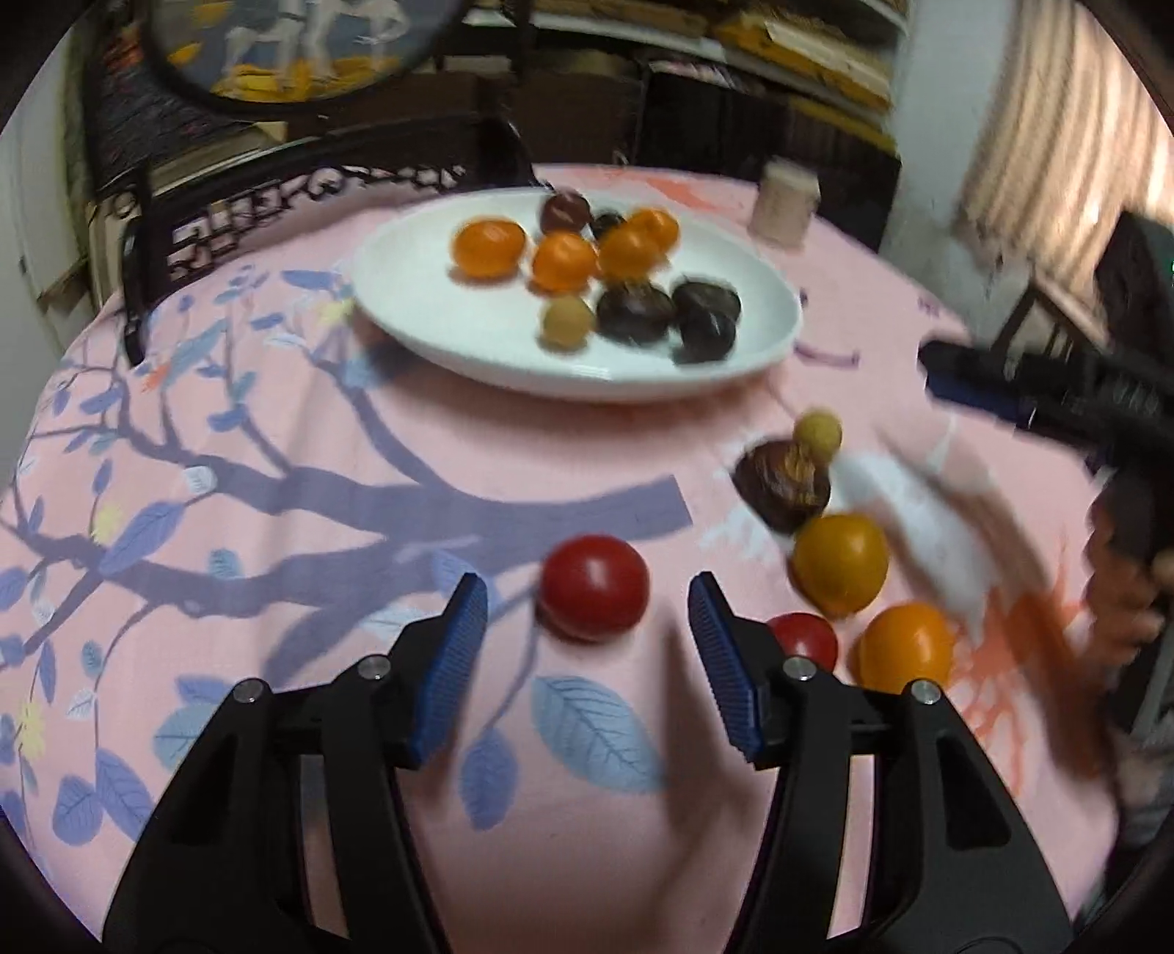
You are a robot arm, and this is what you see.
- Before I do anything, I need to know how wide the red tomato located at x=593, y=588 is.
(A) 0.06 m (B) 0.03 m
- (B) 0.03 m
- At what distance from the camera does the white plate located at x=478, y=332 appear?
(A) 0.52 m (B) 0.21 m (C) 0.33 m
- (B) 0.21 m
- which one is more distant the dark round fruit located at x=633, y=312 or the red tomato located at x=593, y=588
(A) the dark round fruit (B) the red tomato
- (A) the dark round fruit
